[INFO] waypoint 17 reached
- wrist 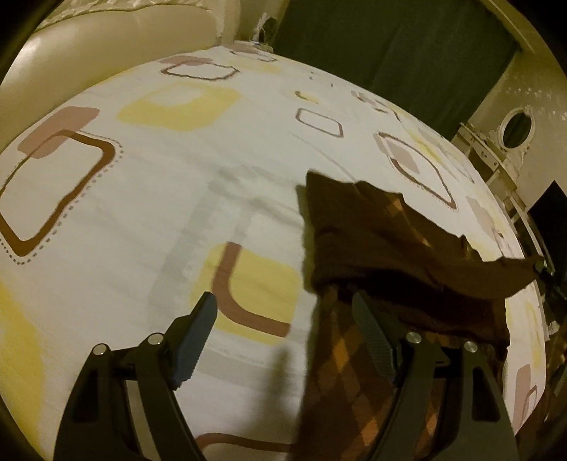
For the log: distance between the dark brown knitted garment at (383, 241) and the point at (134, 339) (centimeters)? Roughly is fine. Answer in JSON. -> {"estimate_cm": 25}
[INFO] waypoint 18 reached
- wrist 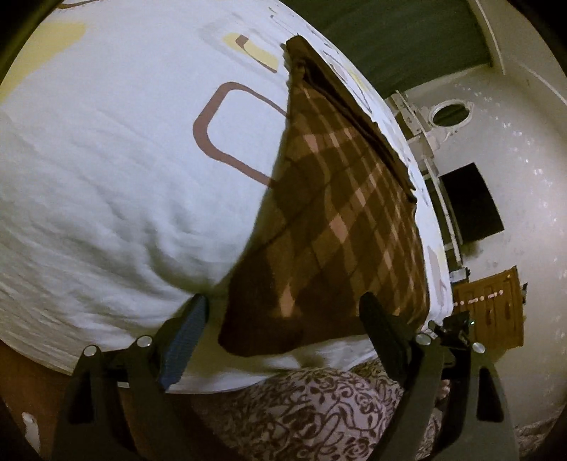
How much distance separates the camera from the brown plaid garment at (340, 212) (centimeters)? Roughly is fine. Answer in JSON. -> {"estimate_cm": 17}
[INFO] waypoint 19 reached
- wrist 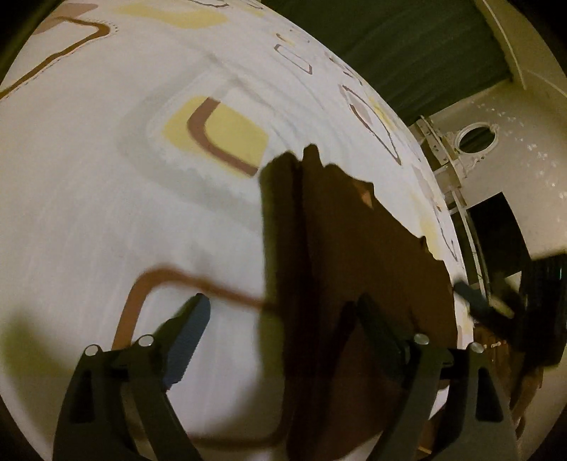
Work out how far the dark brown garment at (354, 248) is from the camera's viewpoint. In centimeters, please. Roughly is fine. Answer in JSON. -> {"estimate_cm": 16}
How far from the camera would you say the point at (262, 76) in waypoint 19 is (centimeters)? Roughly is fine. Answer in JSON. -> {"estimate_cm": 24}
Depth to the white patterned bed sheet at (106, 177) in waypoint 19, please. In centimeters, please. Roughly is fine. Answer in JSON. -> {"estimate_cm": 9}
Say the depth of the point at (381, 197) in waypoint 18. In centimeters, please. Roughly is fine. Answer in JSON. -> {"estimate_cm": 28}
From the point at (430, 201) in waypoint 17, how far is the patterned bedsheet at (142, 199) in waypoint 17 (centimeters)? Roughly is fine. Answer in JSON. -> {"estimate_cm": 49}
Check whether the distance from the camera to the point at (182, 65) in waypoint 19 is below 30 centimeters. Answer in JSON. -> {"estimate": true}
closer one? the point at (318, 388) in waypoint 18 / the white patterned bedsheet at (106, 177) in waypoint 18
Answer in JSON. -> {"estimate": "white patterned bedsheet at (106, 177) in waypoint 18"}
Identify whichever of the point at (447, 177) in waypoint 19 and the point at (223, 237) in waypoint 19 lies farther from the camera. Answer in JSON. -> {"estimate": "point at (447, 177) in waypoint 19"}
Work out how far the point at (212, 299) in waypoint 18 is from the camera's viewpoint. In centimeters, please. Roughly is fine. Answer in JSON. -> {"estimate_cm": 10}
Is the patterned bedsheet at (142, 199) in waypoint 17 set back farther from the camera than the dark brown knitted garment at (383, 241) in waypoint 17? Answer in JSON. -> {"estimate": false}
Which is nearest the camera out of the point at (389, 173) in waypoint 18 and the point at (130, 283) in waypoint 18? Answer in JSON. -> {"estimate": "point at (130, 283) in waypoint 18"}
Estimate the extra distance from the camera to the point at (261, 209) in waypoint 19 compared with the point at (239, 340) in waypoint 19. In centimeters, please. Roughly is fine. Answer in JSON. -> {"estimate_cm": 4}
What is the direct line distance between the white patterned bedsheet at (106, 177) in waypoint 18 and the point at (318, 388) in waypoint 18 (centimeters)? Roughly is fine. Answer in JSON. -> {"estimate_cm": 18}
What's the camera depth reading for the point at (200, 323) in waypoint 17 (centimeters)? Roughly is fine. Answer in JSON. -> {"estimate_cm": 9}
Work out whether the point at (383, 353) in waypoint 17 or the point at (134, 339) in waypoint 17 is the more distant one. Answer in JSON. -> {"estimate": "point at (134, 339) in waypoint 17"}
